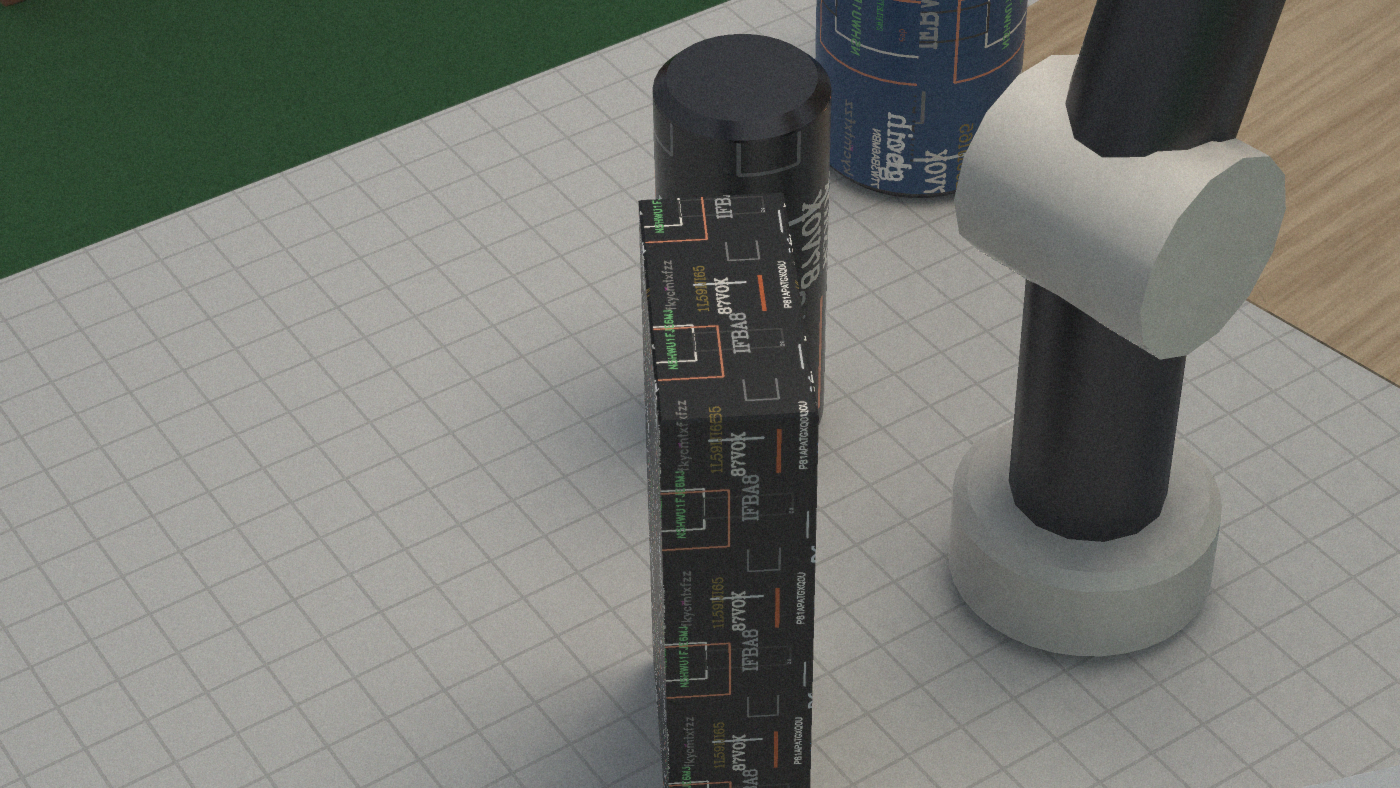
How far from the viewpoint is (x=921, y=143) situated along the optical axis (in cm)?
97.2

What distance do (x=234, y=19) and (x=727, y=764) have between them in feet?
5.61

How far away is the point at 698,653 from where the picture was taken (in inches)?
27.54

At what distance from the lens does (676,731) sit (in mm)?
718

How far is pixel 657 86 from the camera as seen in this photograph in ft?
2.69

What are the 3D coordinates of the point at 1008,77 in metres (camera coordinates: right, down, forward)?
(0.108, -0.111, 0.971)

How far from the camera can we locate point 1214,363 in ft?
3.03

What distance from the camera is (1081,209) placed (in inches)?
28.82

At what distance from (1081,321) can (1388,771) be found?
5.79 inches

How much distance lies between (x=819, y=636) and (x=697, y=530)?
0.558ft

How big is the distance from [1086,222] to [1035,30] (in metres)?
0.35

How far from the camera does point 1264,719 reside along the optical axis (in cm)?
80.6

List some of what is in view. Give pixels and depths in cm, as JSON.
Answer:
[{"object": "box", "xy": [729, 491], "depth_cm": 66.3}]

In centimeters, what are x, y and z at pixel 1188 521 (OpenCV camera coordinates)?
(14.4, 3.8, 81.8)

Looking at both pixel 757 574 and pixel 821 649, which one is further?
pixel 821 649

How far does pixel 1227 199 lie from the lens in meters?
0.73

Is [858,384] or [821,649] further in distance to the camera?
[858,384]
